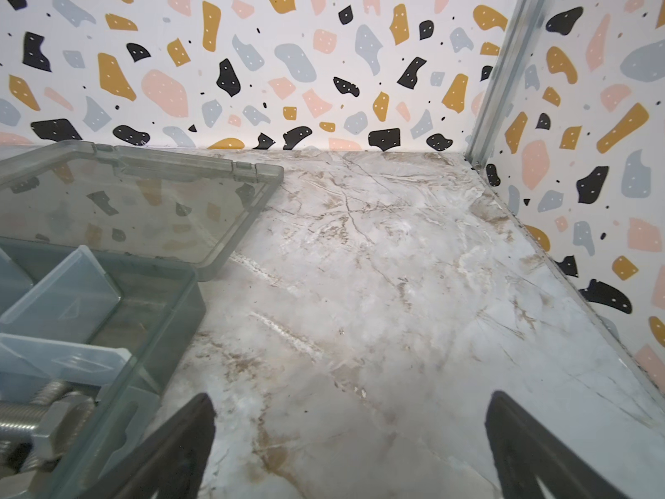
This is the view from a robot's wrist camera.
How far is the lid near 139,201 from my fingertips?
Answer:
0.341 m
